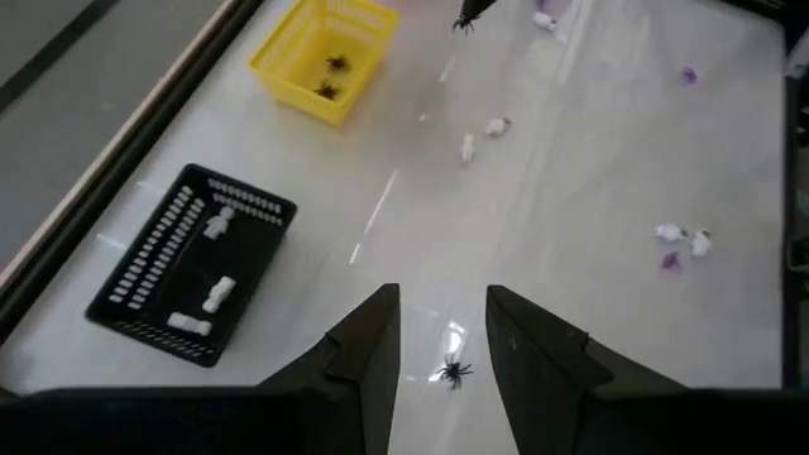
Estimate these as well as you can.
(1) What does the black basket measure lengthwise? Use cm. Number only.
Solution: 15.5
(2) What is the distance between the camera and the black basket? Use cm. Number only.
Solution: 39.1
